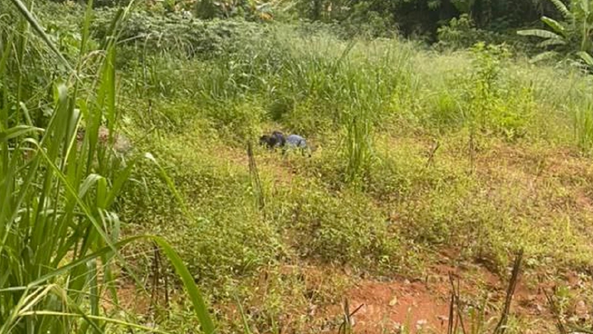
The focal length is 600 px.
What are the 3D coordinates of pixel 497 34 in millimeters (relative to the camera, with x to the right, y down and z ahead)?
(5069, -3341, 14770)

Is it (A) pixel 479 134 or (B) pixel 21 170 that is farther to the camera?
(A) pixel 479 134

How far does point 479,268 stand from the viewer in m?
2.82

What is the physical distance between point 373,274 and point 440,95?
9.85ft

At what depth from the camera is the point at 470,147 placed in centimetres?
425

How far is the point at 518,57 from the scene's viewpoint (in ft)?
28.4

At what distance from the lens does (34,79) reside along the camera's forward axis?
1667 millimetres

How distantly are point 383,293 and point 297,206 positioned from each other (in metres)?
0.80

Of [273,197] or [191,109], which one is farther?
[191,109]

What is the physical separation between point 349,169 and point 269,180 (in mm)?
509

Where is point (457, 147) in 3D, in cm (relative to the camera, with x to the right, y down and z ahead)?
(121, -15, 441)

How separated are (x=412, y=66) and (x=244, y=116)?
2247mm

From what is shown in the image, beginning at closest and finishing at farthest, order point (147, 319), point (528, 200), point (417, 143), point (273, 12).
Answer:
point (147, 319) < point (528, 200) < point (417, 143) < point (273, 12)

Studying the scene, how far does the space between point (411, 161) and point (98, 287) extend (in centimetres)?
294

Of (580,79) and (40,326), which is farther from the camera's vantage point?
(580,79)

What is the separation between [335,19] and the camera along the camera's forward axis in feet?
54.5

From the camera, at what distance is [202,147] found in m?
4.04

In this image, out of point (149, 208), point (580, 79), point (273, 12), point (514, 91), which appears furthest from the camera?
point (273, 12)

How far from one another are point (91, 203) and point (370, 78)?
4.33 m

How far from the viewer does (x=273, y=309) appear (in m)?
2.29

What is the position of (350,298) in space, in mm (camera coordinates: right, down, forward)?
(229, 552, 2512)

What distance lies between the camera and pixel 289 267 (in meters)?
2.66

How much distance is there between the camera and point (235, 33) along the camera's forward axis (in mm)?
7190
